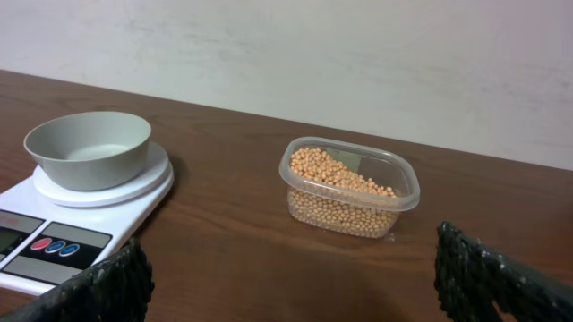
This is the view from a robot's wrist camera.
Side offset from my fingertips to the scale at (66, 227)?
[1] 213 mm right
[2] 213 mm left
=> [2] 213 mm left
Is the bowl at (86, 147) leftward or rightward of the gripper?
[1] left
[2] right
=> [1] left
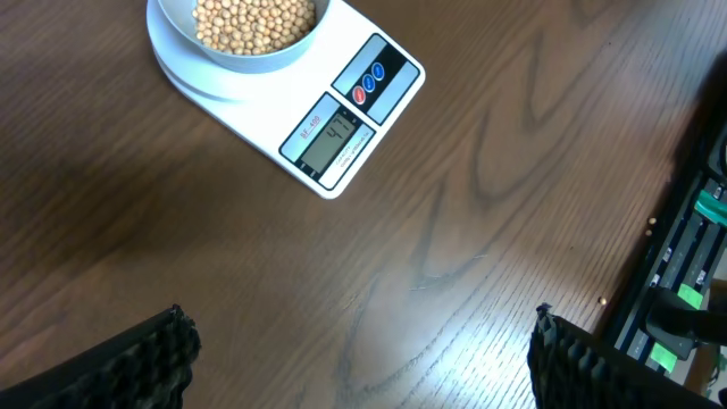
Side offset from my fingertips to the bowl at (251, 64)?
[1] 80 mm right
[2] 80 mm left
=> [2] 80 mm left
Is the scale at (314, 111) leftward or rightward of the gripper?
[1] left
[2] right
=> [1] left
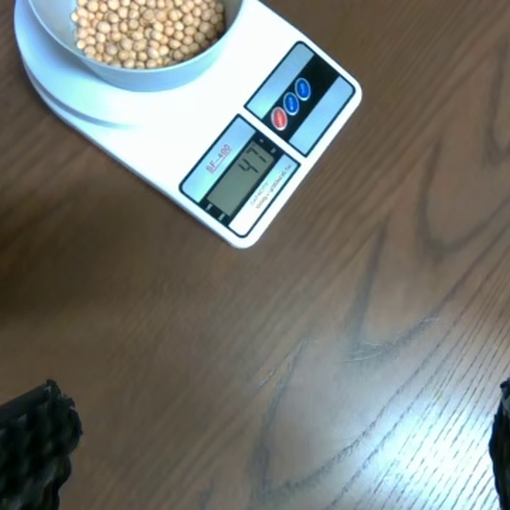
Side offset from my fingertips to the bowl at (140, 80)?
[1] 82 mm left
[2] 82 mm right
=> [1] 82 mm left
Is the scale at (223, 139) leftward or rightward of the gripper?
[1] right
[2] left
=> [2] left
